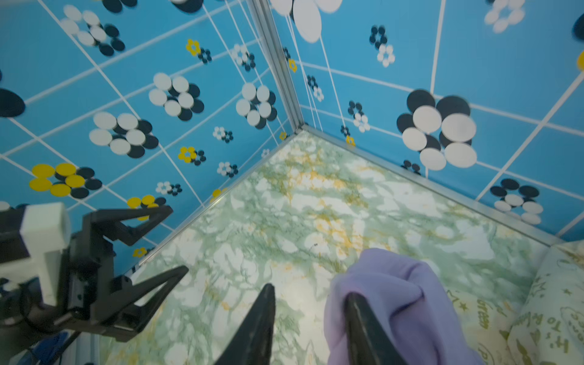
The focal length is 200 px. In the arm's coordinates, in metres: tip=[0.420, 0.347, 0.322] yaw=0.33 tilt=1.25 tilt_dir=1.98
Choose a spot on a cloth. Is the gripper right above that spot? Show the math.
Cloth: pixel (546, 336)
Where the gripper would land: (352, 358)
Error right in the image ≈ 0.213 m
Error up in the image ≈ 0.003 m
Image right, in the arm's axes = (cos(yaw), sin(yaw)) = (cos(0.33), sin(0.33)) = (0.946, 0.324)
Image up, in the arm's axes = (-sin(yaw), cos(yaw)) = (-0.324, 0.946)
Move = error right * image right + error up * image up = 0.213 * (0.946, 0.324) + 0.003 * (-0.324, 0.946) = (0.201, 0.072) m
Goal = tip + move = (0.420, 0.347) + (0.201, 0.072) = (0.621, 0.419) m
Length of the move = sqrt(0.201^2 + 0.072^2) = 0.214 m
Lined up (within 0.02 m)? 0.214 >= 0.02, so no
